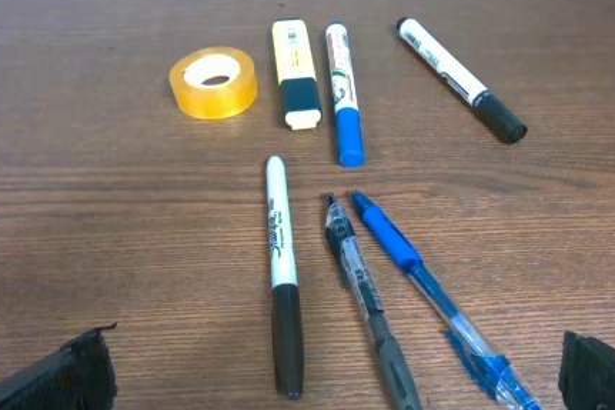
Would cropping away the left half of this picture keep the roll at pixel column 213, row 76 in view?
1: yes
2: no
2

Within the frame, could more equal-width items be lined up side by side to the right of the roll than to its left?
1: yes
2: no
1

